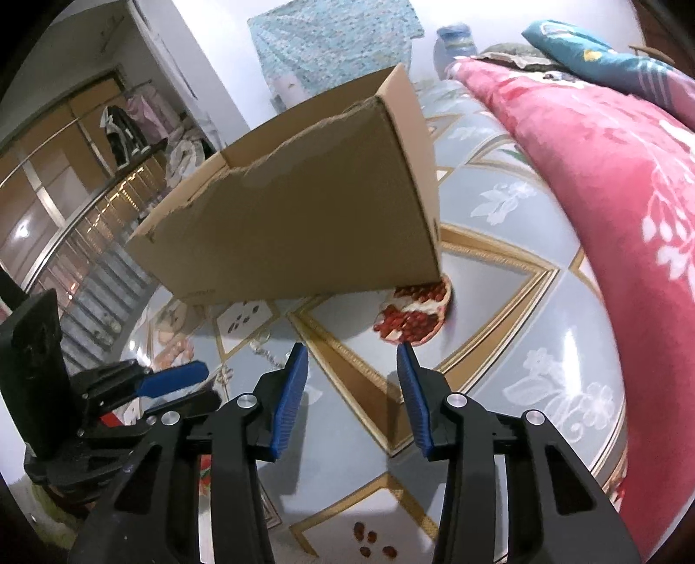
<question>What's the z-distance of the spot at (201,160) from the camera, in millimetres? Format: JSON</question>
<answer>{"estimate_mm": 1594}</answer>
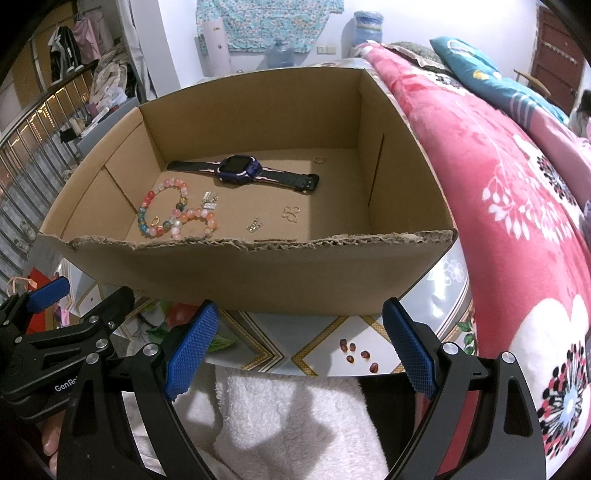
<question>What's the z-distance of the spot at (127,136) from the camera, in millimetres? Format: JSON</question>
<answer>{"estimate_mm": 197}</answer>
